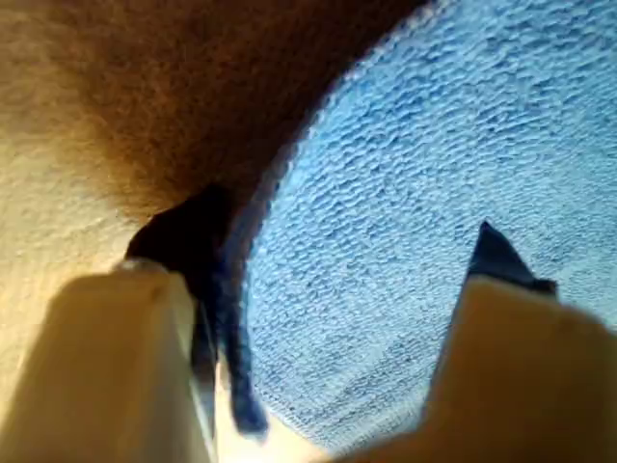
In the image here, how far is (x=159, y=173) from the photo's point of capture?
67 millimetres

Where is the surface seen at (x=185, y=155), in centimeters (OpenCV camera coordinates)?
(-1.4, -1.1, 6.6)

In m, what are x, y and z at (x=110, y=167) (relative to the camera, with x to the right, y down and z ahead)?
(-0.022, -0.009, 0.063)

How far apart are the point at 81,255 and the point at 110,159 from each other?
0.66 inches

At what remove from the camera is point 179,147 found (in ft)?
0.21

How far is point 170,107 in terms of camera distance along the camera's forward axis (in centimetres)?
6.0

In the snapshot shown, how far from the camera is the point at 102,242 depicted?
7.1 cm

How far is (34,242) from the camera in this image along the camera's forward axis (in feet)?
0.22

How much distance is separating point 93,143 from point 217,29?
2.0 cm

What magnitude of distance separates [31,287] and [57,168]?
0.02m

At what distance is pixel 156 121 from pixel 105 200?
0.52 inches

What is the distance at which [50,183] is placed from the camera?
0.06 m

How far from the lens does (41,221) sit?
6.5 cm

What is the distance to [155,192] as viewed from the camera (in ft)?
0.23

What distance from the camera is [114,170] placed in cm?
6.3

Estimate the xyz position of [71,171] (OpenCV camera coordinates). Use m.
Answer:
(-0.026, -0.008, 0.061)
